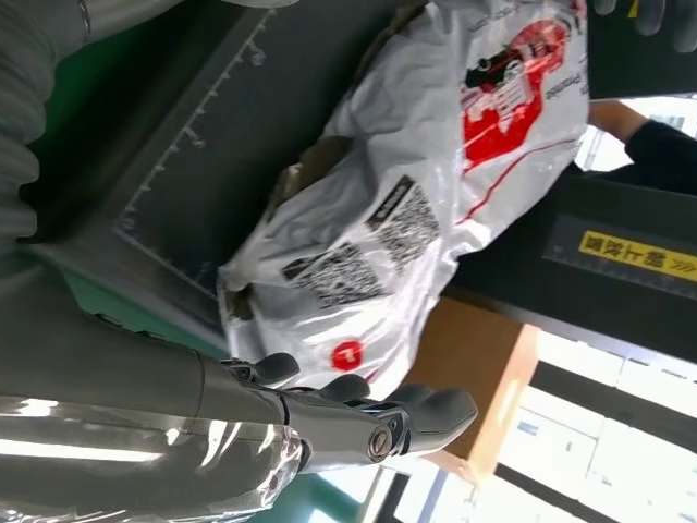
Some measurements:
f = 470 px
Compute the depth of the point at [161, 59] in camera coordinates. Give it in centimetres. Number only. 20.2
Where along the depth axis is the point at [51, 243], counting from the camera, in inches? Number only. 6.9
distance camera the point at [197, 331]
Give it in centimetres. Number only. 24.1
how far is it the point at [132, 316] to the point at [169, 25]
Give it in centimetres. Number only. 13.5
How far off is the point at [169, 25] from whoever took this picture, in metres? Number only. 0.208
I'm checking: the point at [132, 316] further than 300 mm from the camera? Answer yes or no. No
